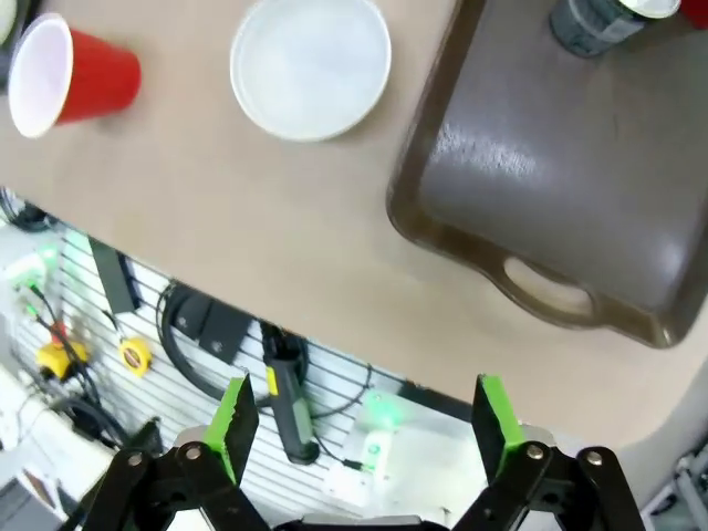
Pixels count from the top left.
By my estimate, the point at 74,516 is 35 centimeters from the camera.
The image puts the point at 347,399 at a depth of 55 centimeters.
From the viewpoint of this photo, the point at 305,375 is 54 centimeters away.
